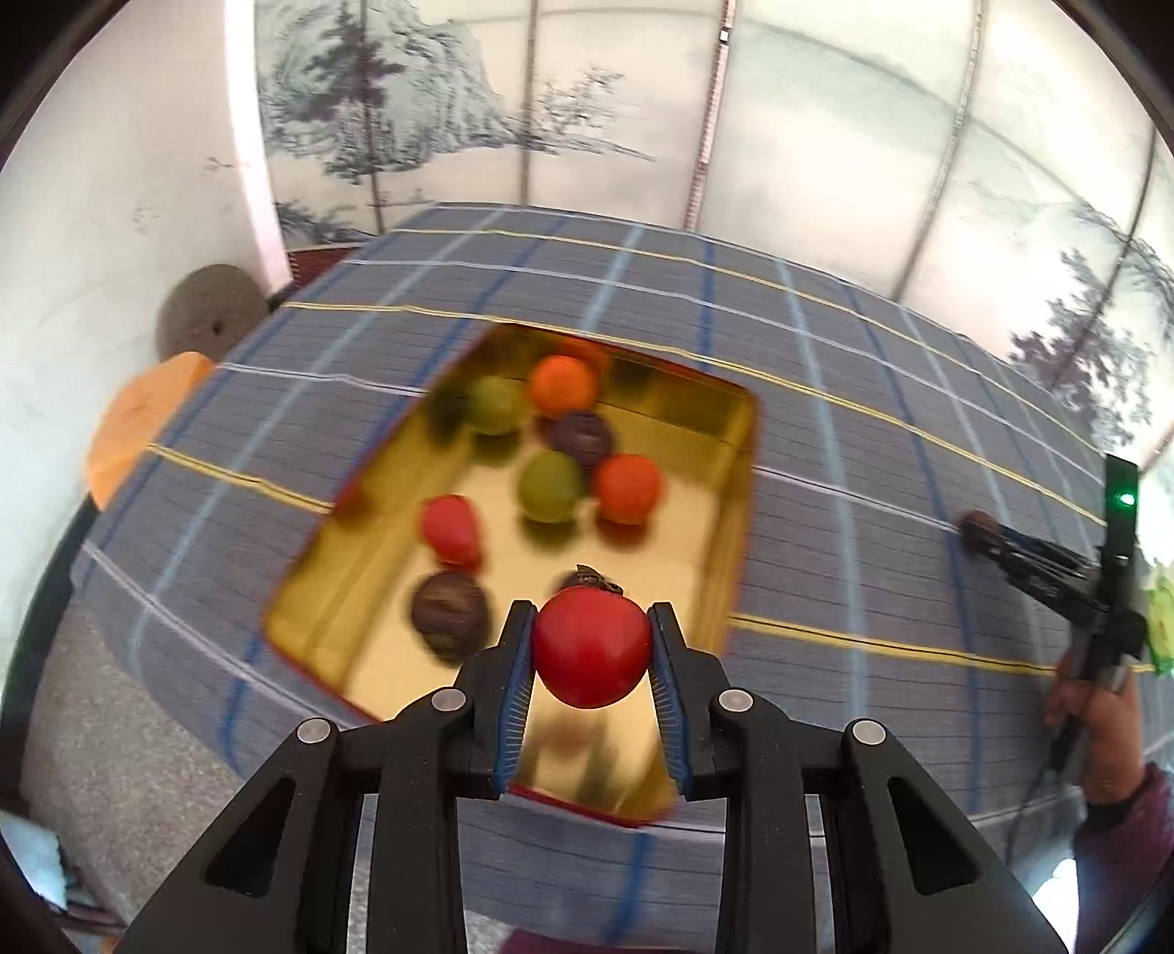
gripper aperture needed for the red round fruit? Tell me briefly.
The real-world width of the red round fruit is close to 2.9 cm.
